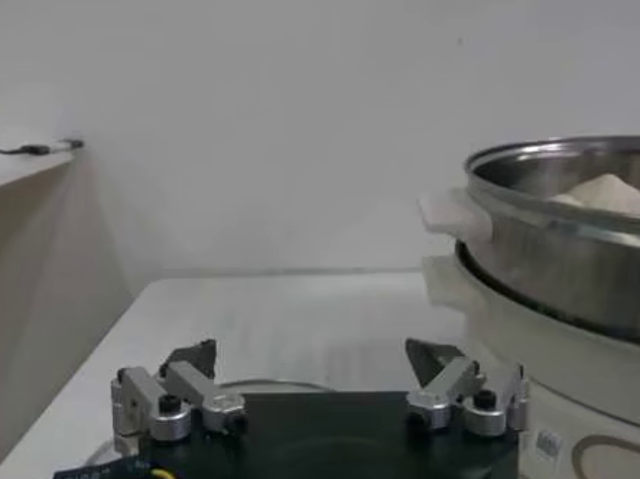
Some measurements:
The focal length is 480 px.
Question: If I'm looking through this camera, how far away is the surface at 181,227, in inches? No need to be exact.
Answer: 28

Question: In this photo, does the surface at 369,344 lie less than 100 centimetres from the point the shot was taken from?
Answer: Yes.

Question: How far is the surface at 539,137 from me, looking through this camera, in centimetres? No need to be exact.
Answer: 66

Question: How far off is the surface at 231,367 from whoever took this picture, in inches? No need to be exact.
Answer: 20

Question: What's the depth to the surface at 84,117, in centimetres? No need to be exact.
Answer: 66

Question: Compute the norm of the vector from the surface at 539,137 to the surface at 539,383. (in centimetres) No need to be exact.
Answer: 43

